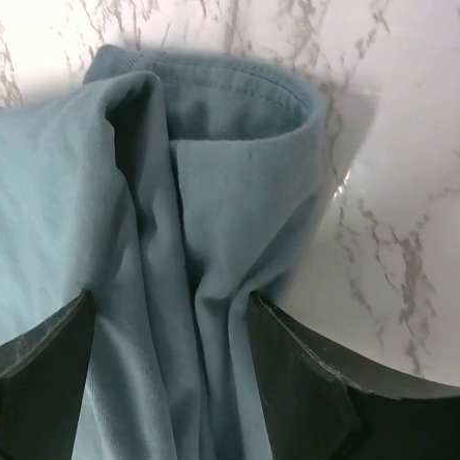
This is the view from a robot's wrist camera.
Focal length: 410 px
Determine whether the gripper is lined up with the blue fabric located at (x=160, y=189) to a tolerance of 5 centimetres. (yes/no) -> Yes
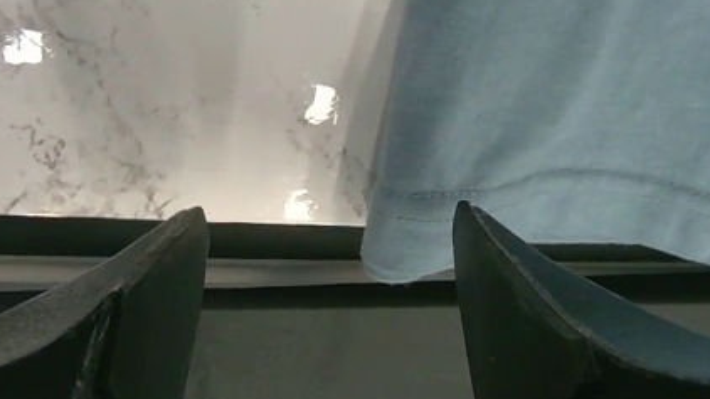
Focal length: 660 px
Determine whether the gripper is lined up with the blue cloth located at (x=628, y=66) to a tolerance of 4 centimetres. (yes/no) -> No
